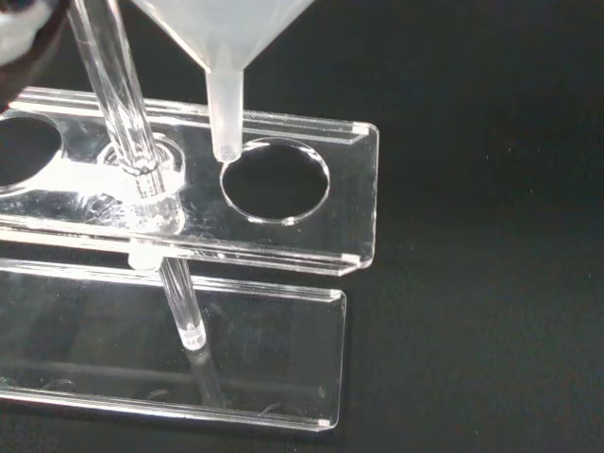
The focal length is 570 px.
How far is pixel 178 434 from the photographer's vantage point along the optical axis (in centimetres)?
35.5

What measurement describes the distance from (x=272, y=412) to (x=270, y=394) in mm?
11

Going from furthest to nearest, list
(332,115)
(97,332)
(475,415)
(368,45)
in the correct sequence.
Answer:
1. (368,45)
2. (332,115)
3. (97,332)
4. (475,415)

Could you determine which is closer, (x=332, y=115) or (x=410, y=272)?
(x=410, y=272)

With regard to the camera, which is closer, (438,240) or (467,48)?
(438,240)

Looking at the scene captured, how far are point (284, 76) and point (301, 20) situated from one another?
0.296 feet

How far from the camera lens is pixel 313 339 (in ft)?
1.281

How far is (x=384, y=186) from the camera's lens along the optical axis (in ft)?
1.550

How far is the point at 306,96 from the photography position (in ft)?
1.746

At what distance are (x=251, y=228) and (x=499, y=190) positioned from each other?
0.997 ft

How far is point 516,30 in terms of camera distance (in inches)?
23.41

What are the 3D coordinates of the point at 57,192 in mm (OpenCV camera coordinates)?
(-101, -14, 237)

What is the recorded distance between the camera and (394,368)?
1.255ft

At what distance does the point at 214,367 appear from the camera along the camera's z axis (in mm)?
378

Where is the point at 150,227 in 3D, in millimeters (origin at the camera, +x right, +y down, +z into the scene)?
(-61, 0, 229)

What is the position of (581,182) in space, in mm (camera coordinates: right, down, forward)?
(228, -37, 479)

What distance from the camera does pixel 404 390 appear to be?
37.4cm

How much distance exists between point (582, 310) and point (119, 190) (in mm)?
331

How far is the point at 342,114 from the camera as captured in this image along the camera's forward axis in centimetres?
52.0

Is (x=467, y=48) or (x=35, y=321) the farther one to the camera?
(x=467, y=48)

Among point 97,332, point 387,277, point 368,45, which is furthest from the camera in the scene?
point 368,45

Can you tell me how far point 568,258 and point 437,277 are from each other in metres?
0.102

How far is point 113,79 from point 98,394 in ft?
0.758
